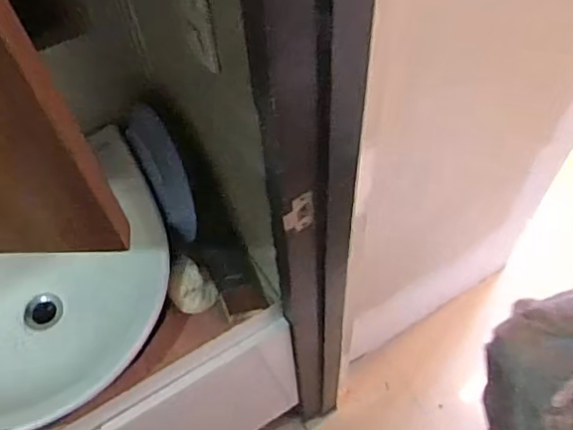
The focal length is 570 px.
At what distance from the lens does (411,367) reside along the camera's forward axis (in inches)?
53.13

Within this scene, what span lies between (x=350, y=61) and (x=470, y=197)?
0.727m

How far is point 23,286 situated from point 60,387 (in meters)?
0.173

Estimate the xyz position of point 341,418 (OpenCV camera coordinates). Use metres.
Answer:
(0.129, 0.476, 1.340)

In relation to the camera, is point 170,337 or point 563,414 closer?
point 563,414

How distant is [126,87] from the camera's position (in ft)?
2.918

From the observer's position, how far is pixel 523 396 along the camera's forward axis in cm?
48.9

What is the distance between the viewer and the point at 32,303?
0.887m

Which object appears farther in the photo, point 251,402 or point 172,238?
point 251,402

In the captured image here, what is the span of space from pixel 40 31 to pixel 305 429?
1.053 m

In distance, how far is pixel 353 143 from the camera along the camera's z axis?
0.550m

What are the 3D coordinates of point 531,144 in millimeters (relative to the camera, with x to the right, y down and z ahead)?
(443, -127, 1047)

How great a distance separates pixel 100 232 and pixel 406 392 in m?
1.073

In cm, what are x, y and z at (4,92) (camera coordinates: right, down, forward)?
(-16.3, -7.1, 32.9)

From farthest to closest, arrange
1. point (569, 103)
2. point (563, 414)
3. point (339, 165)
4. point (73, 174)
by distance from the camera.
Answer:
point (569, 103) > point (339, 165) > point (563, 414) > point (73, 174)

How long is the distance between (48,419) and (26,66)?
0.612 meters

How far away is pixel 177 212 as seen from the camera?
0.843 meters

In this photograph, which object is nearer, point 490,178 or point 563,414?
point 563,414

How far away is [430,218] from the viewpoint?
1118mm

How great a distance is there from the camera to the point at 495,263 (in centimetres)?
132.9

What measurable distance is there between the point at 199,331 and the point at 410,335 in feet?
2.270

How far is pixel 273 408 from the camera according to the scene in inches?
56.75

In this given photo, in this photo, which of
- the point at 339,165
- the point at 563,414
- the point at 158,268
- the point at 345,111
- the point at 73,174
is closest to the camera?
the point at 73,174
